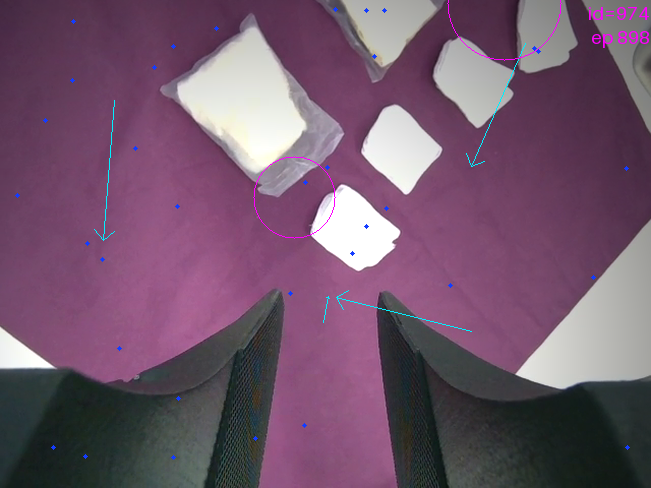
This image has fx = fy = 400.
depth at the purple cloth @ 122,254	32.4 cm
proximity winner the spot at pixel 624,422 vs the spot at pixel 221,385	the spot at pixel 624,422
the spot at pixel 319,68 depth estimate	34.7 cm
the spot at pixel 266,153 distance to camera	33.1 cm
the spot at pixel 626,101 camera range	45.1 cm
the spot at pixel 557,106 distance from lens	42.6 cm
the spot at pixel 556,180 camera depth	44.0 cm
